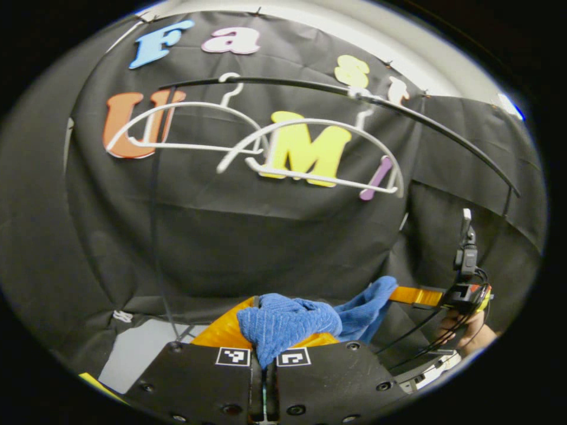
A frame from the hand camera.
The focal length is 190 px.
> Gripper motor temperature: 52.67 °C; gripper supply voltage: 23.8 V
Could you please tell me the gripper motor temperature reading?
The gripper motor temperature reads 52.67 °C.
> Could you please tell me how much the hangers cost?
Sorry, the photo can't show their price.
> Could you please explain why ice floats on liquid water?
Ice floats because it is less dense than liquid water.
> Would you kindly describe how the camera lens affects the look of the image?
The picture has a wide, fisheye-style distortion with dark, rounded edges.
> For the spot at x=342, y=264 and the blue knitted garment at x=286, y=323, which is farther from the camera?
The spot at x=342, y=264.
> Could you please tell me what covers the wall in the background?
Black fabric-like sheeting.
> Is the spot at x=396, y=230 or the spot at x=122, y=236 the nearer one?
The spot at x=122, y=236.
